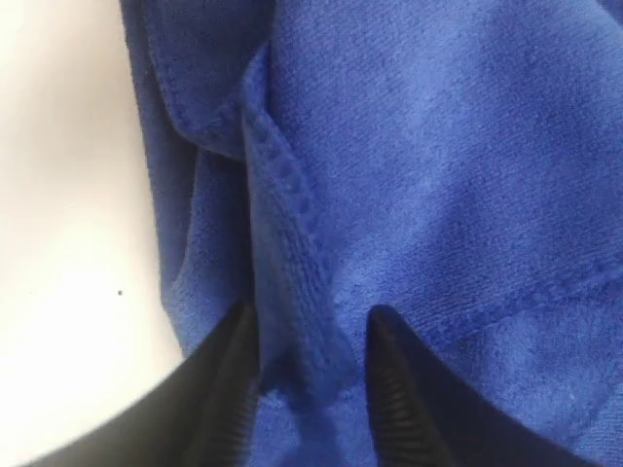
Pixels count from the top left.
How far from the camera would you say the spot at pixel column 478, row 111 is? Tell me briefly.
The spot at pixel column 478, row 111 sits about 12.8 cm away.
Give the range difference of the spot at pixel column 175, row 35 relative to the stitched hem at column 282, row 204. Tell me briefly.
It's 3.3 cm farther away.
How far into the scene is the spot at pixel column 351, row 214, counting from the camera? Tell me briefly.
Somewhere near 12.0 cm.
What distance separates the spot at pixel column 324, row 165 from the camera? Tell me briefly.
Depth: 11.4 cm.
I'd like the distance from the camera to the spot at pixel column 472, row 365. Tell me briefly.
Somewhere near 13.6 cm.
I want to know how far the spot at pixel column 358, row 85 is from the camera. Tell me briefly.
Roughly 11.4 cm from the viewpoint.
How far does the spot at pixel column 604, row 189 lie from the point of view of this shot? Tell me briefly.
It's roughly 13.1 cm from the lens.
